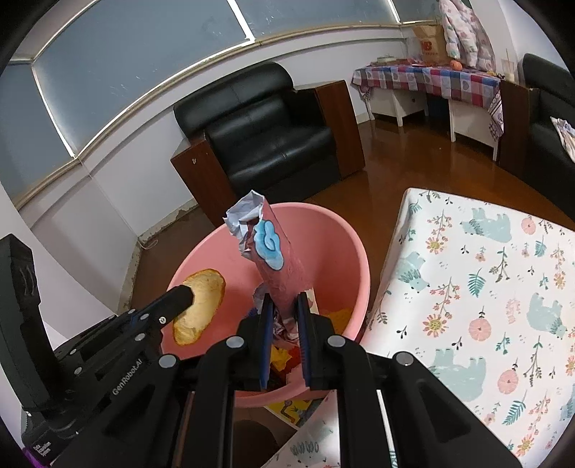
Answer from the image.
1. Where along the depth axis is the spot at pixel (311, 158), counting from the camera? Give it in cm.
roughly 99.1 centimetres
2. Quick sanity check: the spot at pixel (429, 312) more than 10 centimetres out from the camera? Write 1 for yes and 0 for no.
1
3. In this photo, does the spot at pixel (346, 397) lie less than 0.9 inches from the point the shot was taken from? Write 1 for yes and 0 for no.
0
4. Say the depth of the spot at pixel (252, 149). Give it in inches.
roughly 41.5 inches
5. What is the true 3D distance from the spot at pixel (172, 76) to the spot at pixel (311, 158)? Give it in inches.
roughly 45.8 inches
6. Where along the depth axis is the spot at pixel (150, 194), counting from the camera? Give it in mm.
roughly 1482 millimetres
